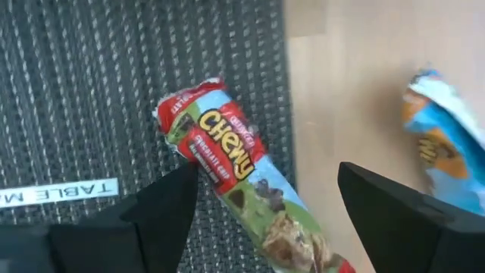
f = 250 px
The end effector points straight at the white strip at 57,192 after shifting 10.2 cm left and 1.4 cm down.
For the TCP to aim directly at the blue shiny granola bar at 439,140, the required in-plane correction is 7.9 cm right and 1.5 cm up.
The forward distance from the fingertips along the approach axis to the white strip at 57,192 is 0.8 cm.
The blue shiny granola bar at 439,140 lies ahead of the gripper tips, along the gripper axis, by 0.7 cm.
